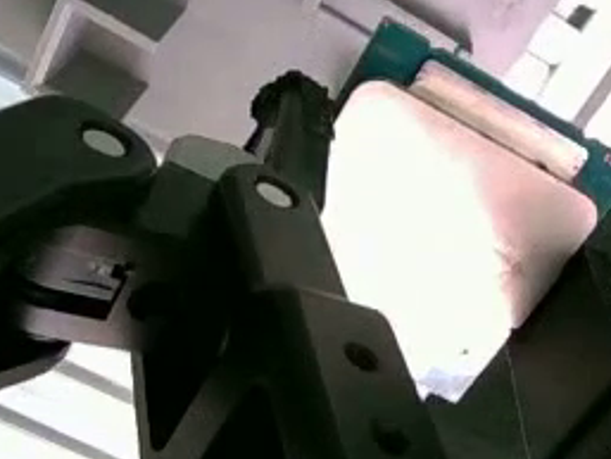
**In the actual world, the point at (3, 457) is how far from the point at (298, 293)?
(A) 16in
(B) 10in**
A

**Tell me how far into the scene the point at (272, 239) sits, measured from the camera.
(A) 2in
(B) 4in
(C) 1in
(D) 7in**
B

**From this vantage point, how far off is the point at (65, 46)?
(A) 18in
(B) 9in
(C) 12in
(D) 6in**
C

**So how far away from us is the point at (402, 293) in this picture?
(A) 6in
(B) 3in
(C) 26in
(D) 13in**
A

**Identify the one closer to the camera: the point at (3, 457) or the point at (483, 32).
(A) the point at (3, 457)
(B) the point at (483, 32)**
B

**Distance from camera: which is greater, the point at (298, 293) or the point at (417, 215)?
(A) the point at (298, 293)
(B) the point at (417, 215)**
B

